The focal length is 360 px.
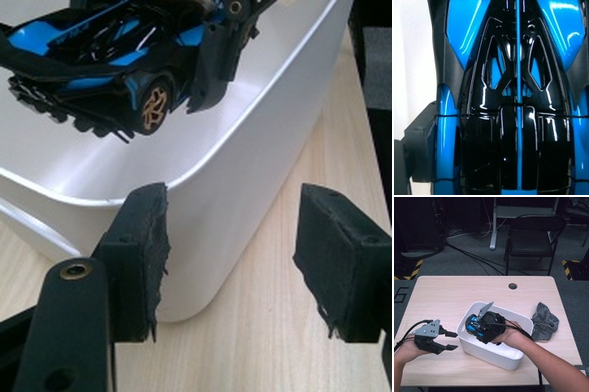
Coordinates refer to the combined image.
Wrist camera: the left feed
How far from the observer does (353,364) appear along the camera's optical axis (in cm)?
20.7

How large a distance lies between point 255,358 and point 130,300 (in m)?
0.166

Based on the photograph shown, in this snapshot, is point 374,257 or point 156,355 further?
point 156,355

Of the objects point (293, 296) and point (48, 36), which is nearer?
point (48, 36)

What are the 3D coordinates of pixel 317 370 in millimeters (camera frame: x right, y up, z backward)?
(72, -103, -207)

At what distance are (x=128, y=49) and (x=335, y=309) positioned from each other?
0.116 metres

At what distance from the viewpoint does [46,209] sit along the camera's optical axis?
109 mm

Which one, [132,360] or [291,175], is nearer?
[132,360]

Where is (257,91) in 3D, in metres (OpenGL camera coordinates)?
(0.063, 0.107, -0.363)

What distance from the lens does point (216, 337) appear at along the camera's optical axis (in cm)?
22.4

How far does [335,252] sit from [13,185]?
88mm

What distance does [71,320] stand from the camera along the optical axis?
57 millimetres

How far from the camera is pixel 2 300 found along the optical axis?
0.824 ft

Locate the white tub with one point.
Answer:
[250,154]

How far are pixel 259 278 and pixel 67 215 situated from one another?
17.1 centimetres

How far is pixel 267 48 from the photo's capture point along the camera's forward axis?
0.340 metres

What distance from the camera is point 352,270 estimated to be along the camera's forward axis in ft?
0.244

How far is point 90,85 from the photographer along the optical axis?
0.396 feet
